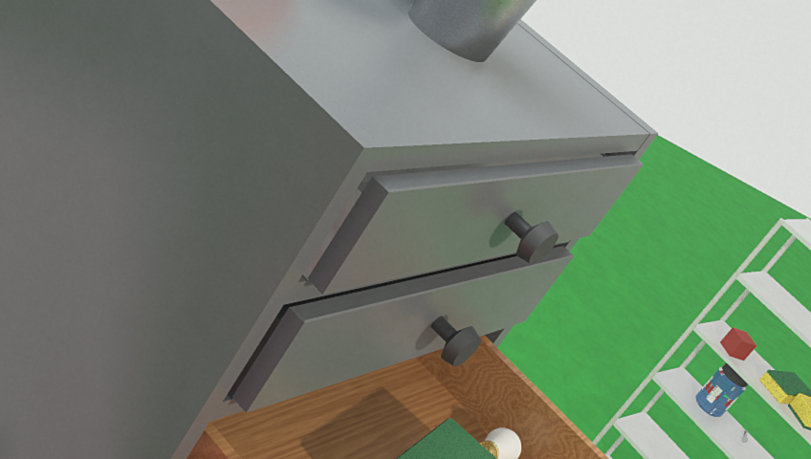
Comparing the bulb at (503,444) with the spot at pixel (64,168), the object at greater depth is the bulb at (503,444).
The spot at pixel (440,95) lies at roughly 0.633 meters from the camera.
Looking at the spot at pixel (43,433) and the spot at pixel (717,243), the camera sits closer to the spot at pixel (43,433).
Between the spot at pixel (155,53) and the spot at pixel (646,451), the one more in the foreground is the spot at pixel (155,53).
